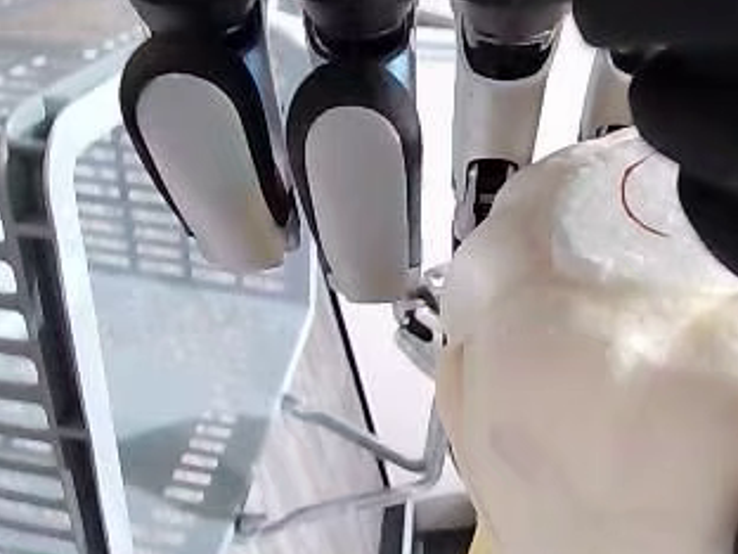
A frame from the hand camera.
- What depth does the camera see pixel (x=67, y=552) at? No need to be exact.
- 12 inches.
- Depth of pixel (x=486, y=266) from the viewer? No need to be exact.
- 5 inches.
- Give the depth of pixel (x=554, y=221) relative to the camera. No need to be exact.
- 5 inches.
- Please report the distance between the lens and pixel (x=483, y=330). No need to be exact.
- 5 inches.
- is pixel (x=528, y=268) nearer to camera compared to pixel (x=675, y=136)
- Nope.
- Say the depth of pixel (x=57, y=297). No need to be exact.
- 9 inches.
